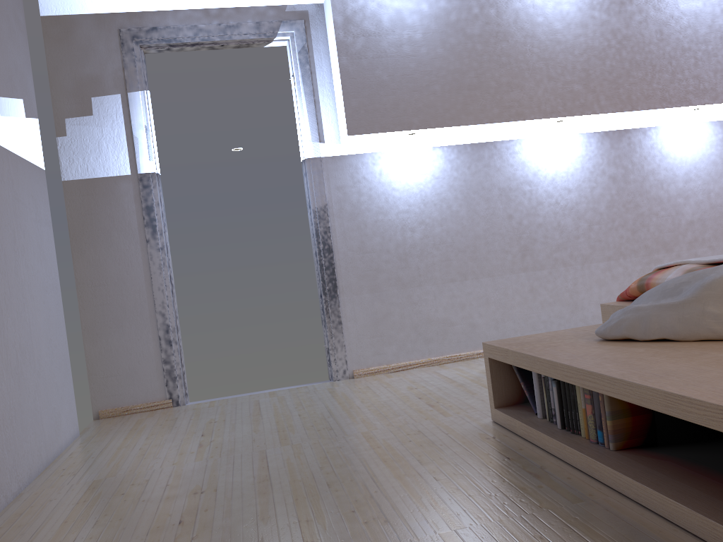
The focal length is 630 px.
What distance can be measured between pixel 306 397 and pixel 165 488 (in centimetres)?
125

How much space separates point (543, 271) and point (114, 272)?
253 centimetres

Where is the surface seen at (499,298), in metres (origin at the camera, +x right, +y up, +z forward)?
(0.85, -0.17, 3.85)

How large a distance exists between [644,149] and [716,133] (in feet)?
1.79

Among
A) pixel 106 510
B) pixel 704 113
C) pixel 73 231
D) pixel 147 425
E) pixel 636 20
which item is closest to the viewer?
pixel 106 510

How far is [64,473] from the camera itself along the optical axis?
2429 millimetres

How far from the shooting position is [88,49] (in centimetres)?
342

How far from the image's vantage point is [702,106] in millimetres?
3911

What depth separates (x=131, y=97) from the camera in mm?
3455

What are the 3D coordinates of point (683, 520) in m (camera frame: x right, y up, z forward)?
(0.70, -0.54, 1.36)

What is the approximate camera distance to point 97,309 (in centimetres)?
342

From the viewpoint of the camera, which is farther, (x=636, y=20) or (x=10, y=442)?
(x=636, y=20)

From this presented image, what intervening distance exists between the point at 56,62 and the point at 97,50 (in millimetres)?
223

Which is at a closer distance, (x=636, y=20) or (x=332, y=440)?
(x=332, y=440)

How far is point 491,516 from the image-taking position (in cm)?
155

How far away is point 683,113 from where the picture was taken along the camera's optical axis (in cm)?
408

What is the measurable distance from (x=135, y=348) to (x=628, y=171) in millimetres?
3196

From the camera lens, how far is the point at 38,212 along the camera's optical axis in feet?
9.43

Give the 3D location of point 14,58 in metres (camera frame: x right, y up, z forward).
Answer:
(-1.56, 0.95, 2.81)

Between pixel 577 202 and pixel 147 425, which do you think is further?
pixel 577 202

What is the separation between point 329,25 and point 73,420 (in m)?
2.50

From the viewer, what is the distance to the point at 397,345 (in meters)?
3.73

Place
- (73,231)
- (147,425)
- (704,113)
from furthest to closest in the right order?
1. (704,113)
2. (73,231)
3. (147,425)
